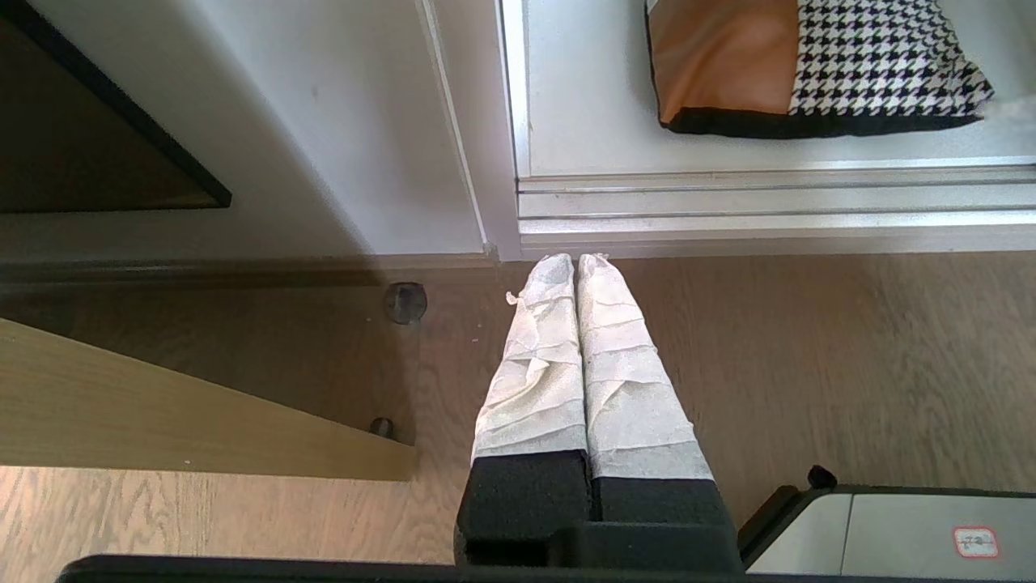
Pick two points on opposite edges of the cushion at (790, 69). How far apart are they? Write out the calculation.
True size: about 39.6 cm
Edge pixels: (651, 69), (980, 69)
Apparent size = 980 - 651 = 329 px
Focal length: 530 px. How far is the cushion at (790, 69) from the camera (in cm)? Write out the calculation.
Depth = focal length * true size / apparent size = 530 * 39.6 / 329 = 63.8 cm
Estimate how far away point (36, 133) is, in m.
0.444
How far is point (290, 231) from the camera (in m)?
0.650
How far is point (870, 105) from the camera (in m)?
0.666
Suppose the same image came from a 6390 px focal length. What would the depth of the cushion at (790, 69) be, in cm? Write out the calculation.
Depth = focal length * true size / apparent size = 6390 * 39.6 / 329 = 769.1 cm
